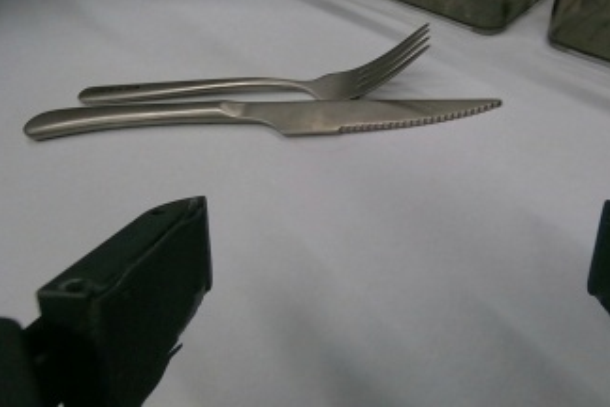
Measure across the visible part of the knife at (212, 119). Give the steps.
Real size ≈ 22.1 cm
Edges: (27, 123), (475, 114)
Size in pixels = sqrt((475 - 27)^2 + (123 - 114)^2) = 448 px
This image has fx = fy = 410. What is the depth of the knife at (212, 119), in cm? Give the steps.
Depth = focal length * real size / size in pixels = 410 * 22.1 / 448 = 20.2 cm
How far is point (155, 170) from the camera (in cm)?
18.1
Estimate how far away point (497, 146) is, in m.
0.164
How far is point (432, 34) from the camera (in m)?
0.219
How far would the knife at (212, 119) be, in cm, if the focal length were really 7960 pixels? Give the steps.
Depth = focal length * real size / size in pixels = 7960 * 22.1 / 448 = 392.7 cm
